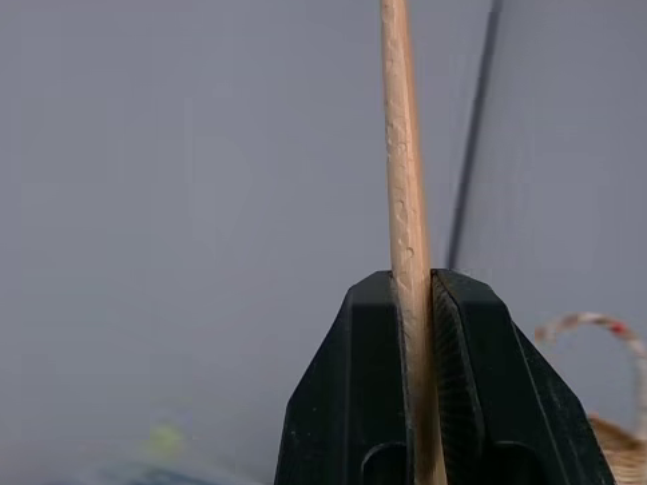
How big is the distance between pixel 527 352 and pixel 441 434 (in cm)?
1.8

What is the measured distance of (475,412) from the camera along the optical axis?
62 mm

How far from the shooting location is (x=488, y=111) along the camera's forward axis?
86.6 cm

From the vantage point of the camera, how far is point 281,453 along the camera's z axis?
62mm

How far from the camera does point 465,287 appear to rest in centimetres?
8.2

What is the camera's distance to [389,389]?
0.064 meters

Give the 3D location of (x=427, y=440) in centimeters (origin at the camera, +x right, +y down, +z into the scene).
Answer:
(1.6, 3.1, 8.2)

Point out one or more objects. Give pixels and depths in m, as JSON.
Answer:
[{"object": "wooden chopstick", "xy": [400, 194], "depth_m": 0.097}]

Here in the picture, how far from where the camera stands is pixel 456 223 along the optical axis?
88.6 cm

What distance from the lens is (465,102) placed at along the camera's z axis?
853 mm

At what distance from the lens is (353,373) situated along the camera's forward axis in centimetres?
6.6

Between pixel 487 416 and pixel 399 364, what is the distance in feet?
0.041

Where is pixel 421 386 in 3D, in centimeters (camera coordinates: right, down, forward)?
(1.6, 2.3, 8.3)
